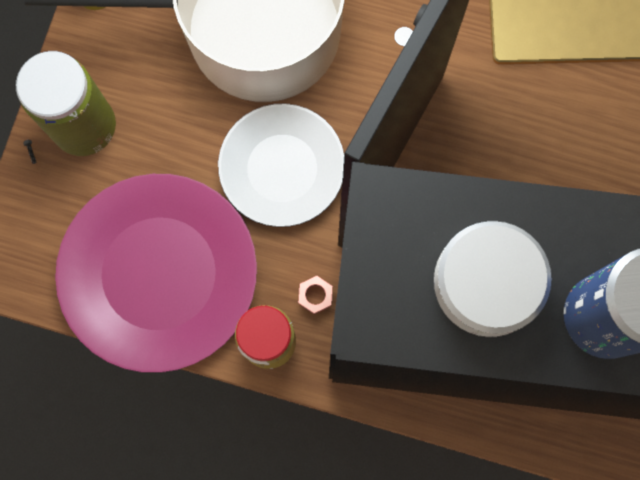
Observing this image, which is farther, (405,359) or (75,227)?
(75,227)

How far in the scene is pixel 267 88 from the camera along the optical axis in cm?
115.6

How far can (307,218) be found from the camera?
1155 mm

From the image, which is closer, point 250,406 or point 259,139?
point 259,139

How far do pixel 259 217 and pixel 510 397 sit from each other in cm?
36.9

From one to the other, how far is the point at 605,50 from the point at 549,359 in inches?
23.58

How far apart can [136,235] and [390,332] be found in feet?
1.692

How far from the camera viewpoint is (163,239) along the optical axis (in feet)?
3.837

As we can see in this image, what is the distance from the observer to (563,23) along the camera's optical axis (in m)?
1.212

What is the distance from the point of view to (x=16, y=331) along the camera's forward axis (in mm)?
1887

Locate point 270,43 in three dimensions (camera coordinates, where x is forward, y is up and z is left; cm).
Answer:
(121.7, 24.9, 6.3)

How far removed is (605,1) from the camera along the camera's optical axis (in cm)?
121.7

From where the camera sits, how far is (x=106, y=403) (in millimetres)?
1860

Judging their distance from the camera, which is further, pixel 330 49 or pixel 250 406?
pixel 250 406

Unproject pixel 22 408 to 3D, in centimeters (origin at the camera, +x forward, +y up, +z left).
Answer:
(185.9, -32.7, 57.7)

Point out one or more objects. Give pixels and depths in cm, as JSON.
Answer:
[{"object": "plate", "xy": [281, 165], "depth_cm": 118.6}]

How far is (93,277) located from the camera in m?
1.158

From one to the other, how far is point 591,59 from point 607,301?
652 mm
